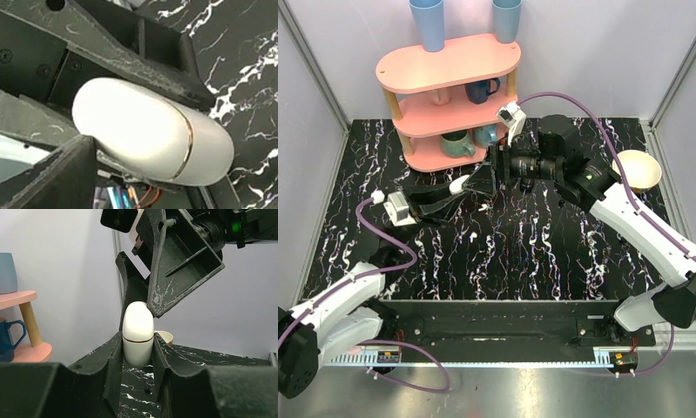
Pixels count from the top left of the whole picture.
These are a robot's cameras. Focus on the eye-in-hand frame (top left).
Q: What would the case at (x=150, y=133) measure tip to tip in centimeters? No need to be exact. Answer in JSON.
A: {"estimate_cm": 6}
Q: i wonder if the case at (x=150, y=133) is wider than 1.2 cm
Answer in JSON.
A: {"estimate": true}
